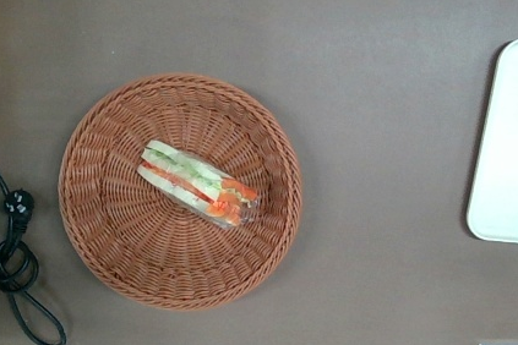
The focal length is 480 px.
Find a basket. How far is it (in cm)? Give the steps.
Pixel: (115, 235)
Opposite edges: (58, 192), (301, 192)
Span in the image = 301 - 58 = 243 px
Physical span ≈ 29.6 cm
Depth = focal length · physical span / span in the image = 480 · 29.6 / 243 = 58.5 cm
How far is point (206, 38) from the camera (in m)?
0.602
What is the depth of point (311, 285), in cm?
65.5
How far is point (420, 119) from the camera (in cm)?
62.5
